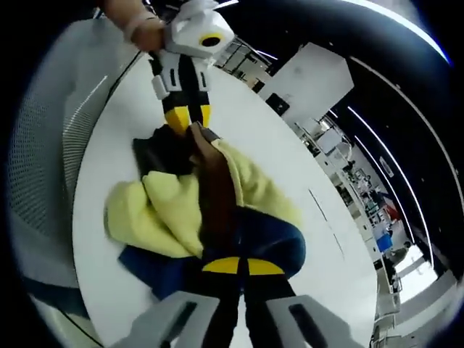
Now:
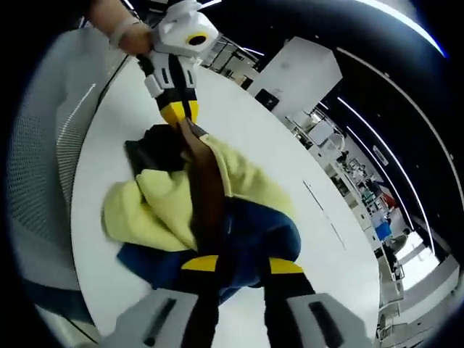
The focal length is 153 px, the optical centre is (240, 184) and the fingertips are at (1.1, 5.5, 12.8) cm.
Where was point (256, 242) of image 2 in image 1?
[265, 253]
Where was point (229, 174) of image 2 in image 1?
[242, 183]
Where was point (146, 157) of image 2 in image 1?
[154, 158]
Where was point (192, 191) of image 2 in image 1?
[200, 196]
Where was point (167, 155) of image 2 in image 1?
[176, 157]
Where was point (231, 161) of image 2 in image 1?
[244, 169]
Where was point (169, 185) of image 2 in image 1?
[176, 188]
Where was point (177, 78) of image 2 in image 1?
[187, 80]
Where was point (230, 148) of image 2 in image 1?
[242, 156]
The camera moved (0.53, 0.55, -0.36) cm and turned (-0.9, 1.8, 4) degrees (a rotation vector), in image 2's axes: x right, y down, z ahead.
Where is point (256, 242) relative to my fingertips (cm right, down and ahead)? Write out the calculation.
Same point in image 1: (265, 253)
Lens distortion: small
Without the rotation = (265, 253) rotated by (0.9, -1.8, -4) degrees = (265, 248)
Shift in x = 265 − 256 = 9 px, too small to triangulate
Estimated depth ≈ 11.2 cm
Right of the camera ≈ 1.3 cm
Down from the camera ≈ 4.5 cm
Offset = (right, down, depth) − fingertips = (1.3, 4.5, 11.2) − (1.1, 5.5, 12.8) = (0.2, -1.0, -1.6) cm
Between the fingers? maybe
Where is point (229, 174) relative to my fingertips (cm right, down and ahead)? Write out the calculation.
Same point in image 1: (242, 183)
Lens distortion: small
Without the rotation = (242, 183) rotated by (0.9, -1.8, -4) degrees = (237, 181)
Shift in x = 237 − 229 = 8 px, too small to triangulate
Estimated depth ≈ 13.5 cm
Right of the camera = (x − centre x) × depth ÷ focal length = (229 − 240) × 13.5 ÷ 153 = -1.0 cm
Down from the camera = (y − centre y) × depth ÷ focal length = (174 − 184) × 13.5 ÷ 153 = -0.9 cm
Offset = (right, down, depth) − fingertips = (-1.0, -0.9, 13.5) − (1.1, 5.5, 12.8) = (-2.1, -6.4, 0.7) cm
Between the fingers? no
